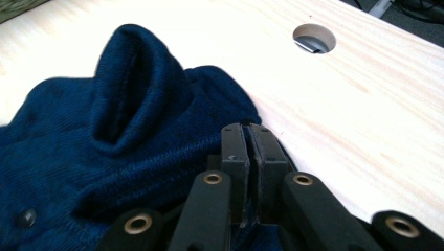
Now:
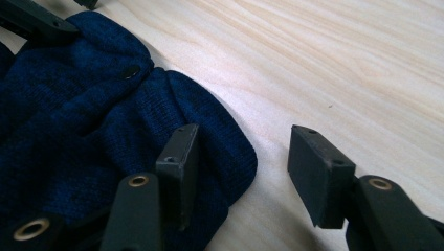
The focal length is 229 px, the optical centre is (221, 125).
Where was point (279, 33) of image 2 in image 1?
[249, 82]
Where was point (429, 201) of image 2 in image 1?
[331, 185]
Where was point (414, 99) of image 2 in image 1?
[327, 128]
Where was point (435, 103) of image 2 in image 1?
[338, 130]
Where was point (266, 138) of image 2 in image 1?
hidden
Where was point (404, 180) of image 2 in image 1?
[319, 175]
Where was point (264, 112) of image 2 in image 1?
hidden
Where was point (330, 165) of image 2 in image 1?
on the gripper
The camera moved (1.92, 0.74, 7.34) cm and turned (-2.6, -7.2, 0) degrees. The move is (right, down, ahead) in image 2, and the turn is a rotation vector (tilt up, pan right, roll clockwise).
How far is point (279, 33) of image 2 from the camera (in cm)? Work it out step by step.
Match in image 1: (249, 82)
Lens distortion: small
Corrected for the turn = (249, 82) rotated by (2.6, 7.2, 0) degrees = (279, 70)
Disparity in y = 70 - 33 = 37 px
Pixels from centre = 70 - 125 = -55 px
Depth = (focal length * move down - pixels from centre * move ahead) / disparity = (229 * 0.74 - (-55) * 7.34) / 37 = (169.46 - (-403.7)) / 37 = 573.16 / 37 = 15.5 cm
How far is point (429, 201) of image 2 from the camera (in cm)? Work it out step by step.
Match in image 1: (331, 185)
Lens distortion: small
Corrected for the turn = (331, 185) rotated by (2.6, 7.2, 0) degrees = (367, 178)
Disparity in x = 367 - 429 = -62 px
Pixels from centre = 367 - 221 = 146 px
Depth = (focal length * move right - pixels from centre * move ahead) / disparity = (229 * 1.92 - 146 * 7.34) / (-62) = (439.68 - 1071.64) / (-62) = -631.96 / (-62) = 10.2 cm
